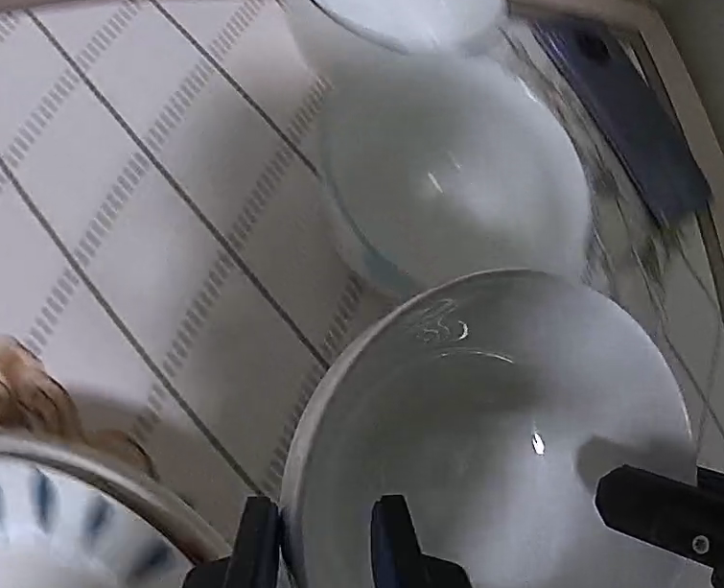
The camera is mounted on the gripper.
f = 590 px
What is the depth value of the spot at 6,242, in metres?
About 0.223 m.

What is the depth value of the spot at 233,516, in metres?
About 0.223 m.

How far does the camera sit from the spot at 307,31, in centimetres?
About 27.0 cm.

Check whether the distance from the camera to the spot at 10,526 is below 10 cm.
No.

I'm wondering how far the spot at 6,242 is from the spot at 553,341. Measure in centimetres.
About 22.2 cm.

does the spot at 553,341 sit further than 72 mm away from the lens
Yes.

